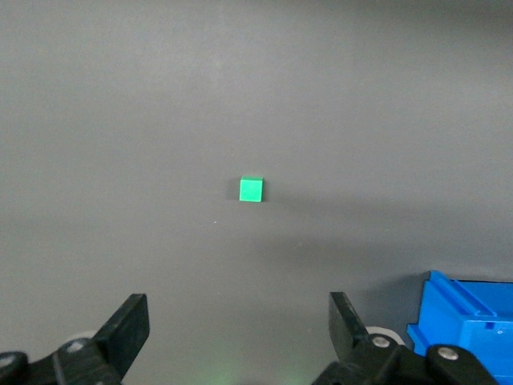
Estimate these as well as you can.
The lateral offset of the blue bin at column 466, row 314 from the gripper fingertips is 316 mm right.
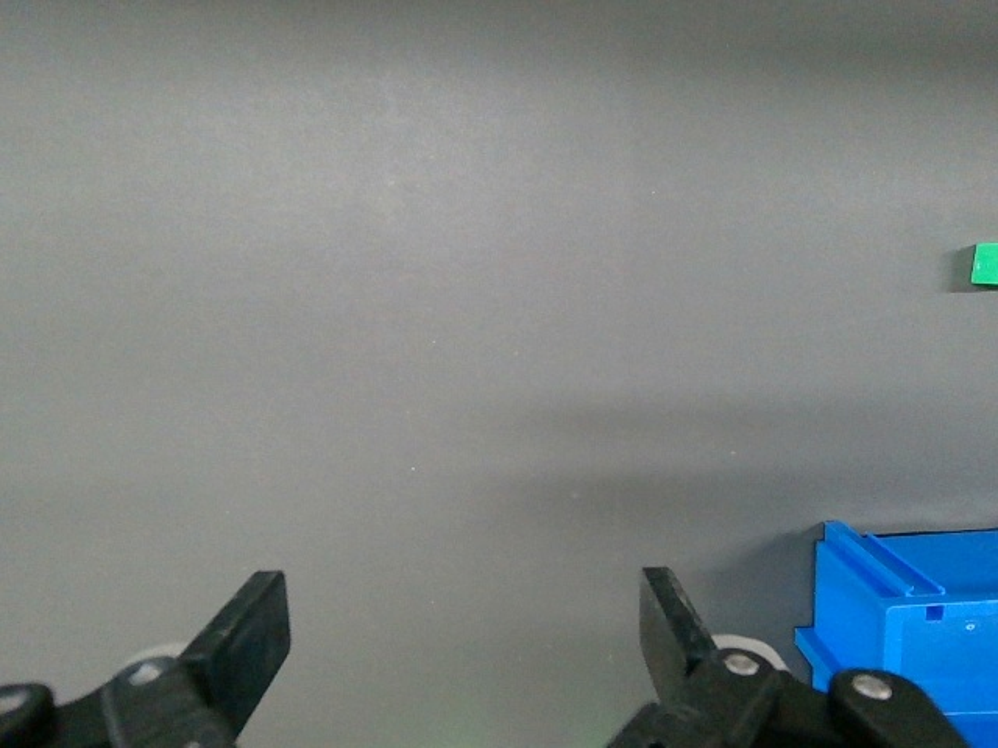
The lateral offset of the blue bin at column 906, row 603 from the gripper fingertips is 316 mm right.
